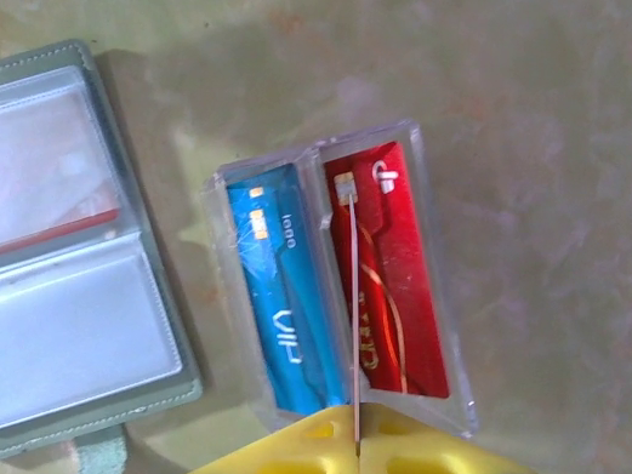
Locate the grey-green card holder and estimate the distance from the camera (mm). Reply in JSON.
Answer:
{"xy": [53, 255], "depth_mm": 202}

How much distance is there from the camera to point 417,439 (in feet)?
0.239

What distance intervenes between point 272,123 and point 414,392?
12.4 centimetres

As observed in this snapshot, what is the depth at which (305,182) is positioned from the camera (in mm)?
155

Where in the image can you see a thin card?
(356, 327)

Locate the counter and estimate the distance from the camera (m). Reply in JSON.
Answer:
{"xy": [563, 133], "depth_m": 0.202}

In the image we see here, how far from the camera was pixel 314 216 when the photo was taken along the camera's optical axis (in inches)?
6.09

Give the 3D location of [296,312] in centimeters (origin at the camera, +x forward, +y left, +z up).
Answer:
(17.2, 0.7, -2.7)

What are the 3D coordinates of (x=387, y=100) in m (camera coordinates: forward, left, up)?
(0.204, -0.031, 0.059)

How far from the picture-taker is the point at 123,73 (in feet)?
0.676

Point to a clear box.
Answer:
(366, 140)

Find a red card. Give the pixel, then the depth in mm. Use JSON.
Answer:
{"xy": [402, 279], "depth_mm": 153}

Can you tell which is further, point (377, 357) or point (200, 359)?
point (200, 359)

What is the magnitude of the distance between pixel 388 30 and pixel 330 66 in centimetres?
2.9

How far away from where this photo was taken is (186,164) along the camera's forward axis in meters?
0.207

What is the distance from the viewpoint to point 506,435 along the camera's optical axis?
21.0 centimetres

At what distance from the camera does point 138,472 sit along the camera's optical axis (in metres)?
0.215

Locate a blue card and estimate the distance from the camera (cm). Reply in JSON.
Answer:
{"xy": [277, 303], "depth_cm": 17.9}

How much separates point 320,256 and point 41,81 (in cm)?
14.0

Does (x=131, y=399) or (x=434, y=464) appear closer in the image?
(x=434, y=464)

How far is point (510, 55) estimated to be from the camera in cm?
20.1

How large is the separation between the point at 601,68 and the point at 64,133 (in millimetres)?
231

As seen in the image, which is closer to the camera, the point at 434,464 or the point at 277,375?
the point at 434,464
